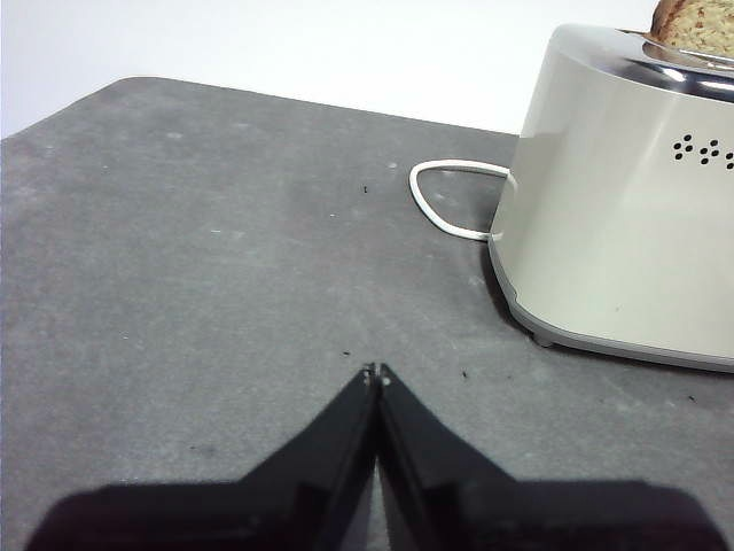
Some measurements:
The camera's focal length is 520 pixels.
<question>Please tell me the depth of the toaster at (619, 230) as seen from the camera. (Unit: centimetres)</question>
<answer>28.9cm</answer>
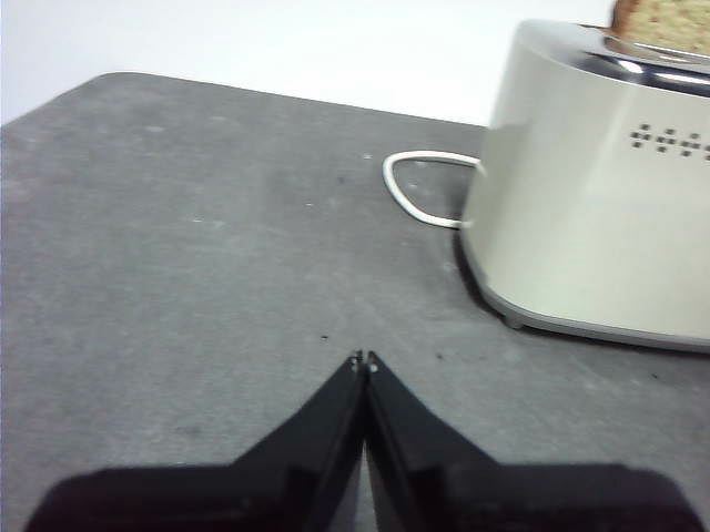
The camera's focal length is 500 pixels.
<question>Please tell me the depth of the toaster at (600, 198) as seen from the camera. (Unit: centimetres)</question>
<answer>28.5cm</answer>
